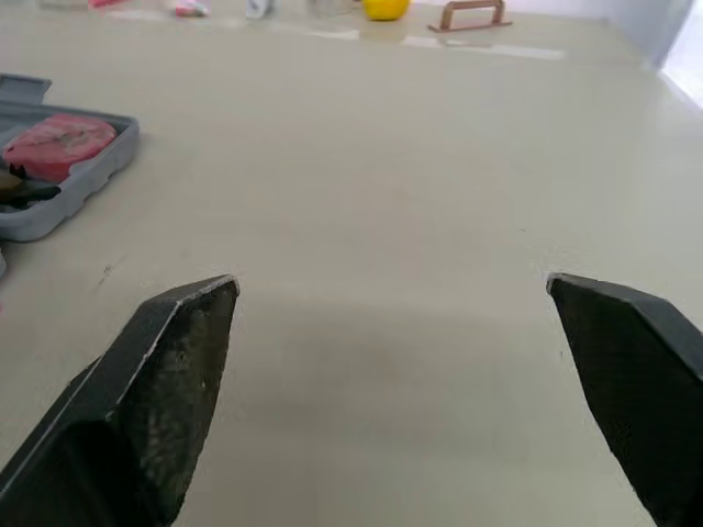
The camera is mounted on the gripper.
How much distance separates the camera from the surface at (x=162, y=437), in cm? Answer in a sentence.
The range from the camera to the surface at (x=162, y=437) is 6.3 centimetres.
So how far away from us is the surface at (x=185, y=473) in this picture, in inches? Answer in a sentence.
Relative to the camera, the surface at (x=185, y=473) sits at a depth of 2.7 inches.
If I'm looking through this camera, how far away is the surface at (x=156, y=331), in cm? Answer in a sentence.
The surface at (x=156, y=331) is at a depth of 6.6 centimetres.
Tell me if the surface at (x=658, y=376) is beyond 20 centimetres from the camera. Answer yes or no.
no
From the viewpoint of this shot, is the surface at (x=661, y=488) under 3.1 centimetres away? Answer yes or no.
no
